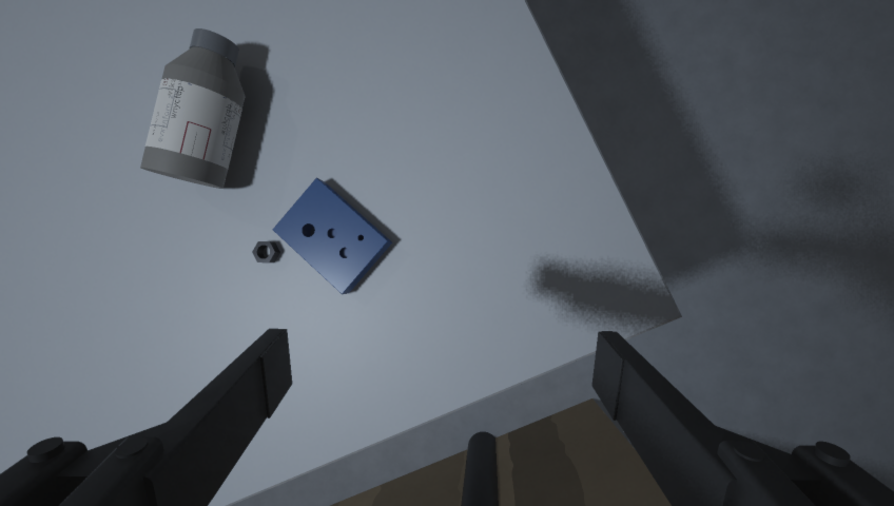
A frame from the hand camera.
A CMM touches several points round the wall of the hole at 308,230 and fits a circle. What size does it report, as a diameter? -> approximately 1.0 cm
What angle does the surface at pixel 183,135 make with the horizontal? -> approximately 29°
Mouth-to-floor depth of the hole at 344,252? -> approximately 0.5 cm
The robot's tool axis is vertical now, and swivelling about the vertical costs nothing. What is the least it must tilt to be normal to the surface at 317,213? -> approximately 0°
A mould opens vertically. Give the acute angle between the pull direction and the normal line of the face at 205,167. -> approximately 65°
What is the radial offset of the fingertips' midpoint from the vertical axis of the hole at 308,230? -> approximately 13.1 cm
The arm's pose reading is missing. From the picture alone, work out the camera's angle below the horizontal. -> approximately 83°
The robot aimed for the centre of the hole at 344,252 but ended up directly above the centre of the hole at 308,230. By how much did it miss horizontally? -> approximately 3.2 cm
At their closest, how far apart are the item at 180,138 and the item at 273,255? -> approximately 4.8 cm
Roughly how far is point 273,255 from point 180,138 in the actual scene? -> approximately 9.9 cm
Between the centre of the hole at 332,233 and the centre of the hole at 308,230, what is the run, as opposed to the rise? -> approximately 1.8 cm
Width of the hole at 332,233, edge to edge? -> approximately 0.7 cm
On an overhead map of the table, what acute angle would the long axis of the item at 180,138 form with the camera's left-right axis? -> approximately 77°
